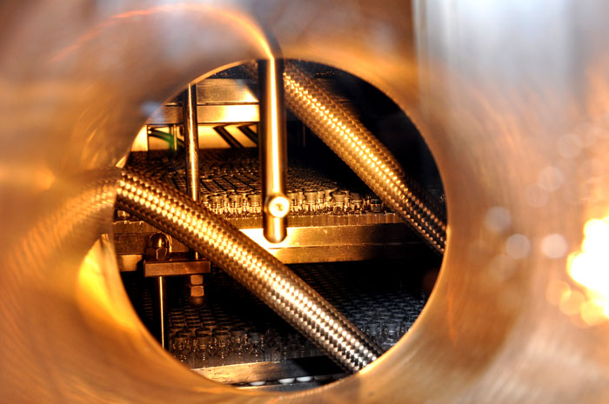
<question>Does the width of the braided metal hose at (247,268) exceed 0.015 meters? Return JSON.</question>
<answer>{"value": true}</answer>
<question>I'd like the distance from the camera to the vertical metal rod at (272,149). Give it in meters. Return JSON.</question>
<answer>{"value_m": 0.795}</answer>
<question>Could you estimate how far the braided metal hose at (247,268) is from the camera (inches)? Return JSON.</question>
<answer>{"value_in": 36.8}</answer>
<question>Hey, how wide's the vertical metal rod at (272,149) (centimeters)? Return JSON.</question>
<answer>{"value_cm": 2.0}</answer>
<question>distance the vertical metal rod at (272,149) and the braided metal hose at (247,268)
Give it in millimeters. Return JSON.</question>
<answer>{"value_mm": 175}</answer>
